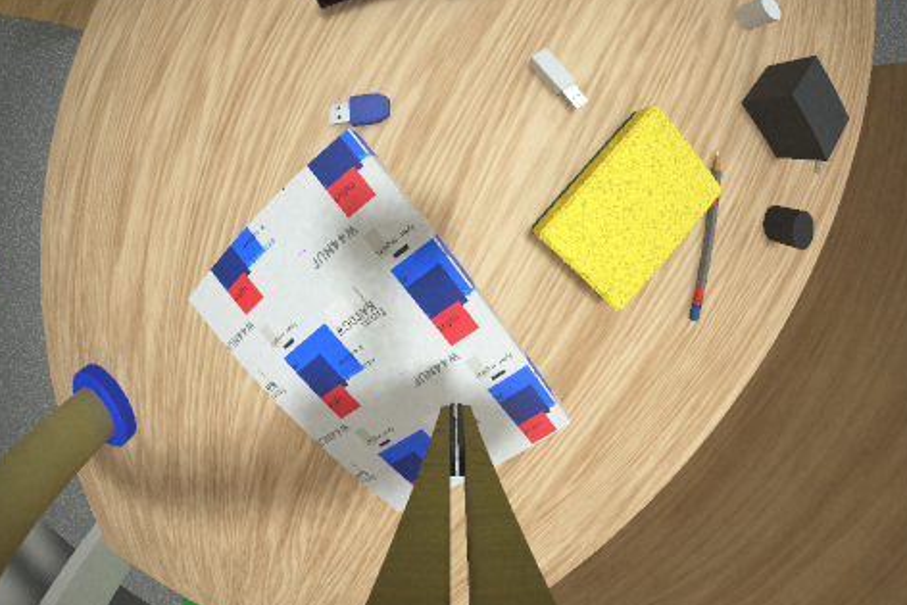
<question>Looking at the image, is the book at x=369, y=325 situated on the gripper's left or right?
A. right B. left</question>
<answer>B.</answer>
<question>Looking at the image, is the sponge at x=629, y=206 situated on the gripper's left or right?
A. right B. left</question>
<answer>A.</answer>
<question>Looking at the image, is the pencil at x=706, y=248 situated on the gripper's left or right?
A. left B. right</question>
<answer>B.</answer>
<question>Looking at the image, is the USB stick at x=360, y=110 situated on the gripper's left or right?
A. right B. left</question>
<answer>B.</answer>
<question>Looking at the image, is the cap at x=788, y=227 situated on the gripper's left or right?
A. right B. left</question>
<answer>A.</answer>
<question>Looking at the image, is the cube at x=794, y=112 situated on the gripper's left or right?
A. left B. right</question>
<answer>B.</answer>
